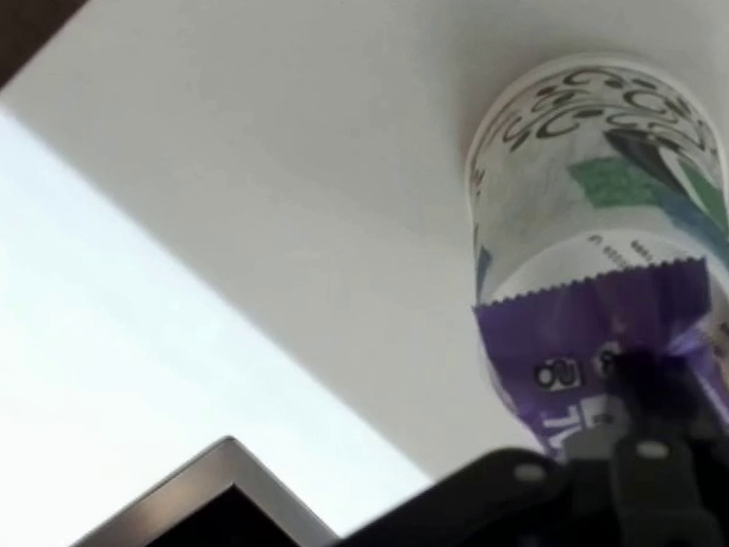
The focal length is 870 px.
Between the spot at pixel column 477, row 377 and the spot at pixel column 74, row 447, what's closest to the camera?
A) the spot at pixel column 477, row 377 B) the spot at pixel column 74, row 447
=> A
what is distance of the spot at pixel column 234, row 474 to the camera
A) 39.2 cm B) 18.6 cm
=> A
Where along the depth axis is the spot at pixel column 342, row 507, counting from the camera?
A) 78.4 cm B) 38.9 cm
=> B
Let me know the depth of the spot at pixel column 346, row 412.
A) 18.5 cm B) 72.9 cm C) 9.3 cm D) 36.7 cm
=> D
